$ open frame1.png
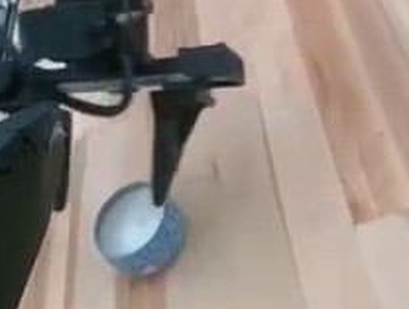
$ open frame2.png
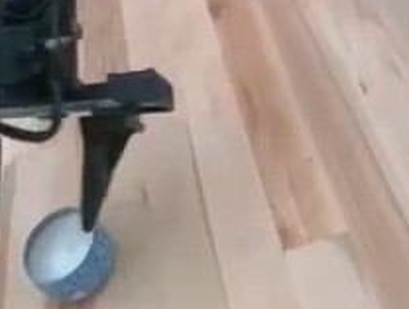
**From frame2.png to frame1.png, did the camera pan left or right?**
Left

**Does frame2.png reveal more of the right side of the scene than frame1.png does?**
Yes

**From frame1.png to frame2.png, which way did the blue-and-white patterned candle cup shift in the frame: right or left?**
Left

